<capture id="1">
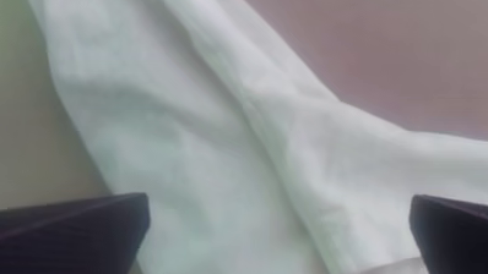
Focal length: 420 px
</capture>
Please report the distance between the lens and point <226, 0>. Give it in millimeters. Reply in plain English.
Maybe 300 mm.
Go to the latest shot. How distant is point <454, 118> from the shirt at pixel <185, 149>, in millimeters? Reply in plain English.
It's about 171 mm.
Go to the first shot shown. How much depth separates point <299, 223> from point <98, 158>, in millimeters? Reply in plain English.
Something like 56 mm.
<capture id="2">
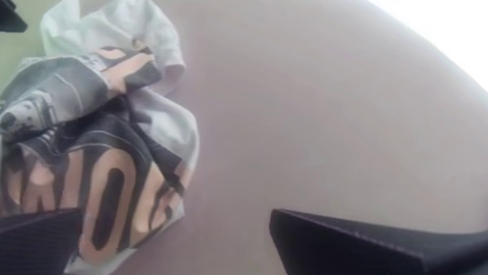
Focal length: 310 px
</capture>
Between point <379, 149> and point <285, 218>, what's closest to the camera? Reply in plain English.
Point <285, 218> is nearer.
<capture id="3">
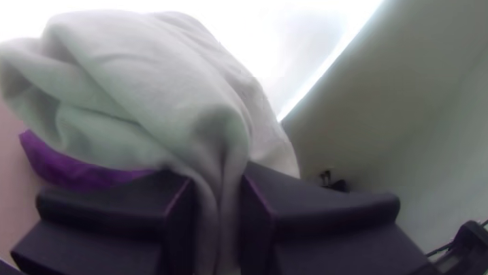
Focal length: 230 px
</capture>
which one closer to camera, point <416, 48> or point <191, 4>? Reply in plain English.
Pretty sure it's point <191, 4>.
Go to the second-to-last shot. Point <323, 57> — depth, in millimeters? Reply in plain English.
367 mm from the camera.
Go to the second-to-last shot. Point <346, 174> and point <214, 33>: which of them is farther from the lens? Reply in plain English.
I think point <214, 33>.
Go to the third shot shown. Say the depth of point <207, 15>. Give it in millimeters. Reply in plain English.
Roughly 404 mm from the viewpoint.
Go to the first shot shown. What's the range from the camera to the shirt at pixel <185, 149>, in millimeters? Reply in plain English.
Estimated at 256 mm.
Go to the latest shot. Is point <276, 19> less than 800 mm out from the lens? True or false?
true
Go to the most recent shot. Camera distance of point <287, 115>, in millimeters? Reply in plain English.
I'd estimate 713 mm.
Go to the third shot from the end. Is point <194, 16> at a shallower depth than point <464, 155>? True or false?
false
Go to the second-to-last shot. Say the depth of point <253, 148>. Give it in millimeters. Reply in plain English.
Its depth is about 318 mm.
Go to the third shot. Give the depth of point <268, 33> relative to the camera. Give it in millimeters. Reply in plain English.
About 457 mm from the camera.
